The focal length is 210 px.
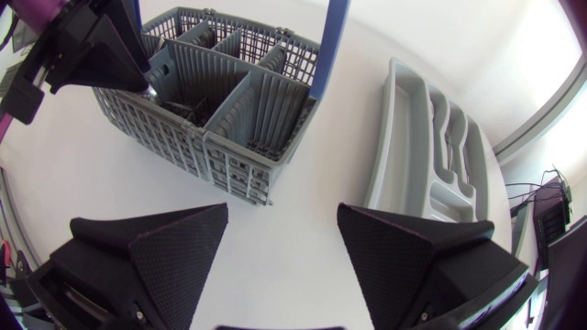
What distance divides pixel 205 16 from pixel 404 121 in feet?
1.20

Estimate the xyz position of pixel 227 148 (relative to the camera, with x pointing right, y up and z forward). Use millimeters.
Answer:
(-36, 3, 127)

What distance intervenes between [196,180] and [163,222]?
0.590 ft

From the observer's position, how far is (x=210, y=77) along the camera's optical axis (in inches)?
7.31

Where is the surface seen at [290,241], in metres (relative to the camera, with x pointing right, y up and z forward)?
(0.005, -0.095, 0.214)

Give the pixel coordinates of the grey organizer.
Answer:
(390, 156)

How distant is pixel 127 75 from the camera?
107mm

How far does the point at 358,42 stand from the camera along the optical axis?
458 millimetres

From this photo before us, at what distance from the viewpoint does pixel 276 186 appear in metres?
0.24

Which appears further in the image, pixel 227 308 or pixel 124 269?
pixel 227 308

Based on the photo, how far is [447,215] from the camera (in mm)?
251

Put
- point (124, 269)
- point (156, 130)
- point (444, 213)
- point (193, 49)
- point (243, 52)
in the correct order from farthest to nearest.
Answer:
point (444, 213)
point (243, 52)
point (193, 49)
point (156, 130)
point (124, 269)

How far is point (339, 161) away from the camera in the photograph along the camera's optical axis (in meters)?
0.27

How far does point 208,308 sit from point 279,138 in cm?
20.1

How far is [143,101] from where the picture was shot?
13.0 centimetres

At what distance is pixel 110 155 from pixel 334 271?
322 mm

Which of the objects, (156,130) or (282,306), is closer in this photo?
(156,130)

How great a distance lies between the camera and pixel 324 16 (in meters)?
0.50
